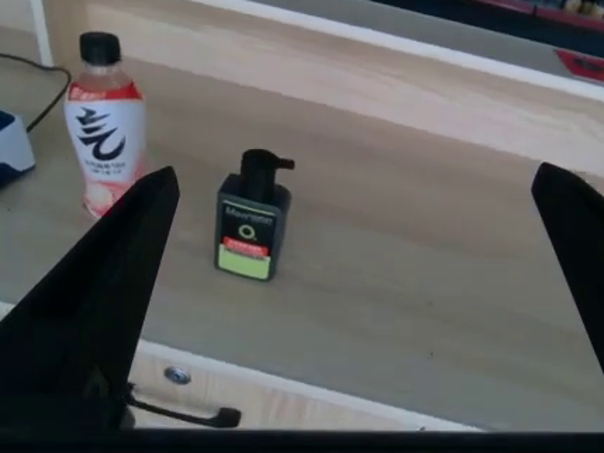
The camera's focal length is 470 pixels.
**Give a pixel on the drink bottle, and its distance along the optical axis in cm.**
(106, 123), 37.1 cm

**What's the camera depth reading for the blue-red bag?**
This image doesn't seem to have a blue-red bag in it.

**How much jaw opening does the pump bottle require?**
6.4 cm or so.

